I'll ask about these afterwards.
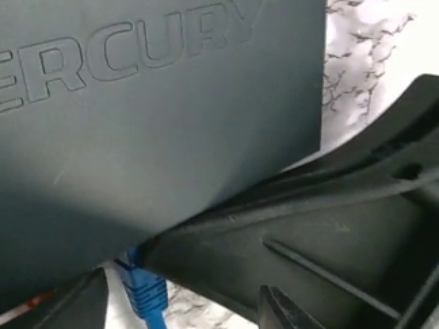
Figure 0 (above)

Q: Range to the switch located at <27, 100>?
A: Around 0.107 m.
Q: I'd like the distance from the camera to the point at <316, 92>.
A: Looks like 0.178 m.
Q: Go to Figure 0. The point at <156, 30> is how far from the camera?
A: 0.126 m or so.
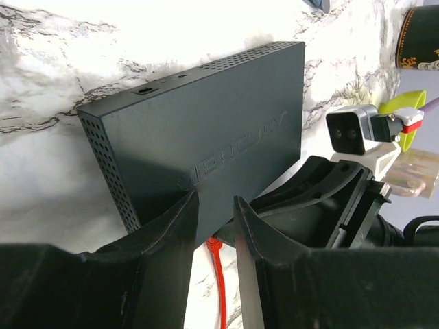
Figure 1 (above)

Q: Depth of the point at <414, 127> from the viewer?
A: It's roughly 0.223 m from the lens.
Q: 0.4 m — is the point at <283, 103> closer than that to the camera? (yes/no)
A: yes
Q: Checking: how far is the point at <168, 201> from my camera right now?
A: Roughly 0.140 m.
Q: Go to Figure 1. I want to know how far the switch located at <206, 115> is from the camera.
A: It's roughly 0.143 m from the lens.
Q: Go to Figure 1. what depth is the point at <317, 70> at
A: Approximately 0.273 m.
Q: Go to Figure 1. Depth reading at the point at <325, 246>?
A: 0.199 m, roughly.
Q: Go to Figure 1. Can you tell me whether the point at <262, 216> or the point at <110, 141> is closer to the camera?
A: The point at <110, 141>.
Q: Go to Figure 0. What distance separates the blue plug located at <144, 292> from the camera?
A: Roughly 0.160 m.
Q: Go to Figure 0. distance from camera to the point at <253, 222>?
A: The camera is 0.157 m from the point at <253, 222>.
